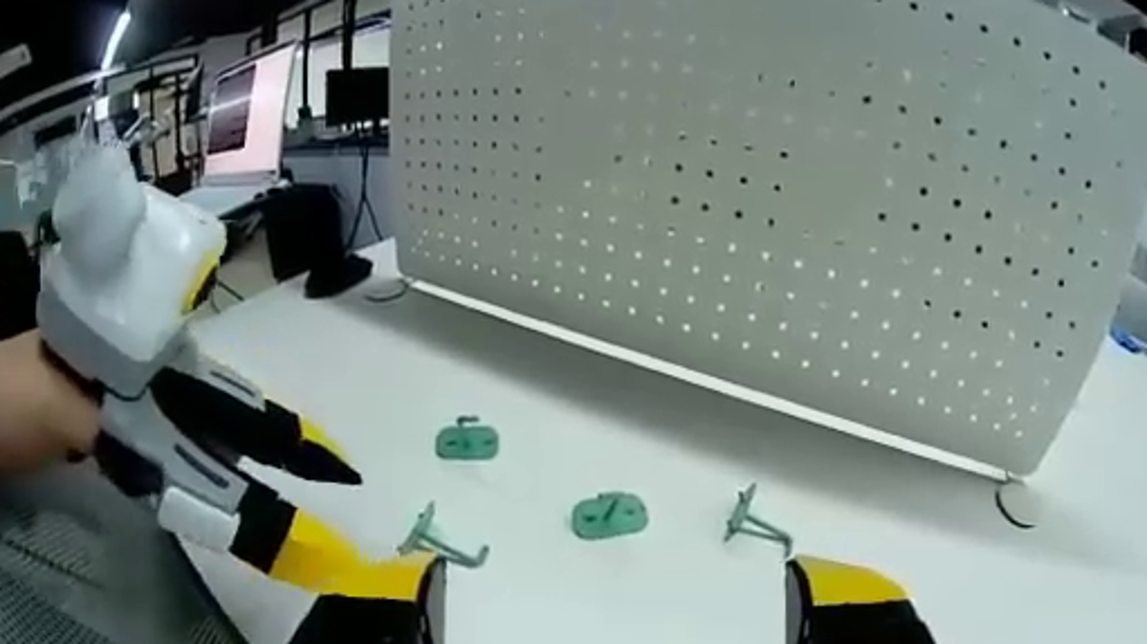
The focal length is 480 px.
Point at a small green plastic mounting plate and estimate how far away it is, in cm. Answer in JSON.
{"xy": [602, 517], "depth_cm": 26.8}
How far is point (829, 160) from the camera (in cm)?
28.4
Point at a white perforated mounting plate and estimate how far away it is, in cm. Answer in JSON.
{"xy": [827, 176], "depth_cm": 28.9}
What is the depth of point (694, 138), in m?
0.323
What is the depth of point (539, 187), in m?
0.404
